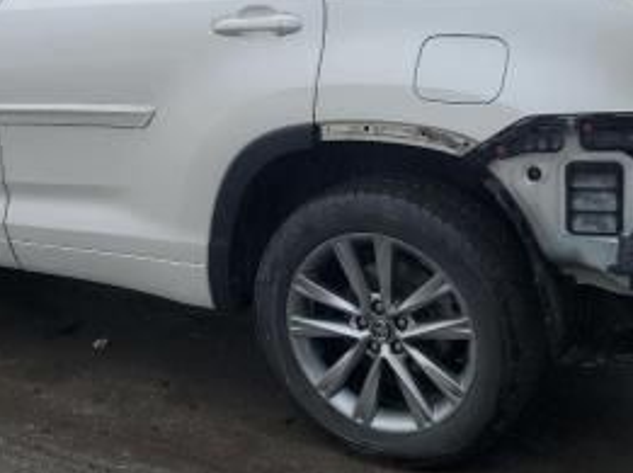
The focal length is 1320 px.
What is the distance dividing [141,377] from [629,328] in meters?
1.67

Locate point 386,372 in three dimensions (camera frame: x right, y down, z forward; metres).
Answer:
(0.20, 0.38, 3.78)

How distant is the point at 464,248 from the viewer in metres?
3.47

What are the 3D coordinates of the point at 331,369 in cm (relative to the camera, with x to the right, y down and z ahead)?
(4, 38, 382)

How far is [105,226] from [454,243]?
1.16 m

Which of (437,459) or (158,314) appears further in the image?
(158,314)

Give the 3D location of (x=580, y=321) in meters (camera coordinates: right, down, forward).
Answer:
(0.70, 0.22, 3.58)

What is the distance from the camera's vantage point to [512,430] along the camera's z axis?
12.6 ft

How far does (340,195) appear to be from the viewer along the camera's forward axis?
3.63 meters

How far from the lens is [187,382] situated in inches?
173

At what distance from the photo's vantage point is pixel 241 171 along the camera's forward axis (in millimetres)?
3703

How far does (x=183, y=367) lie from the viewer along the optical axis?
14.8ft

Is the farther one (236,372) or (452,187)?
(236,372)

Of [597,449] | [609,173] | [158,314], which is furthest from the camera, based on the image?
[158,314]

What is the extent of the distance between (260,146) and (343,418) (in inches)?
32.0

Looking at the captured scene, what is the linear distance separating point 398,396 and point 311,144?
778mm

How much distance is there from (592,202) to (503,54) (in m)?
0.43

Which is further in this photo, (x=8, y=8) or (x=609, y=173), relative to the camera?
(x=8, y=8)

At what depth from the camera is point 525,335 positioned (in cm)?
352

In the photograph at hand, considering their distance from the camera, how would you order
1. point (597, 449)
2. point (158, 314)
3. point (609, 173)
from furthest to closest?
point (158, 314)
point (597, 449)
point (609, 173)

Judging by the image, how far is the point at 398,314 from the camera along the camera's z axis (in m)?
3.67

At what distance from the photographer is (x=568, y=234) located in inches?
132

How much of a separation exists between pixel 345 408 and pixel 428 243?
603mm
